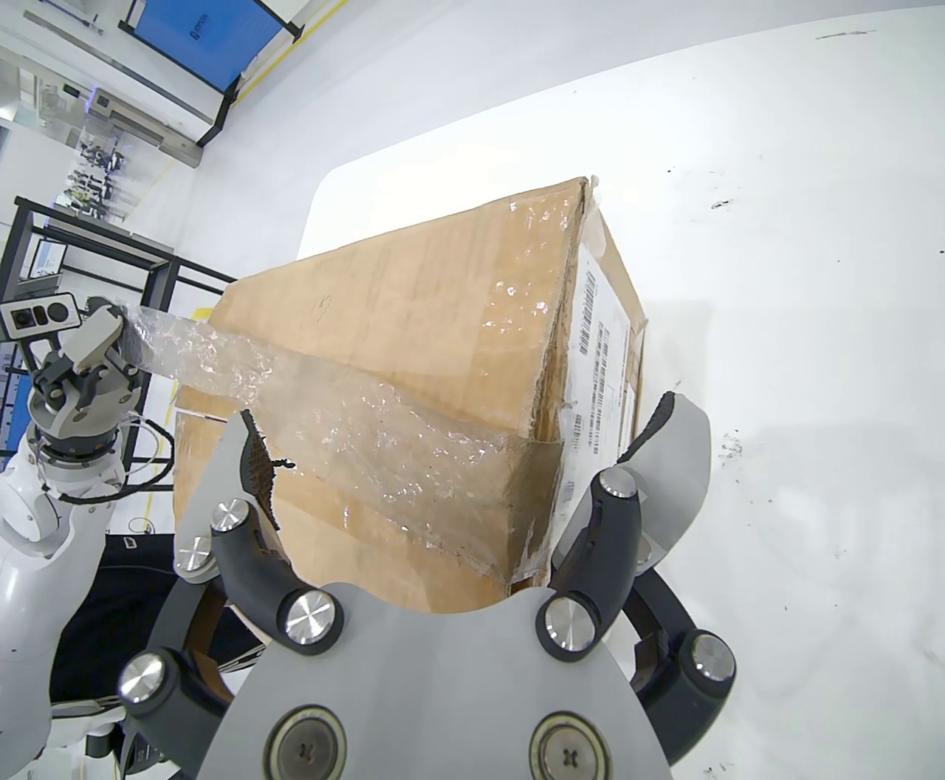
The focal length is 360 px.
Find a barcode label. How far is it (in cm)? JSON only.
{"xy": [588, 280], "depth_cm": 13.0}
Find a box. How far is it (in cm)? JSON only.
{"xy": [503, 315], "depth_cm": 13.4}
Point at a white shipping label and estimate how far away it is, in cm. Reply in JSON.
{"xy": [592, 413], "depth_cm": 14.8}
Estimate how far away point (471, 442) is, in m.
0.12
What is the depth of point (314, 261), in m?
0.23
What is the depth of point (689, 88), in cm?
25.1
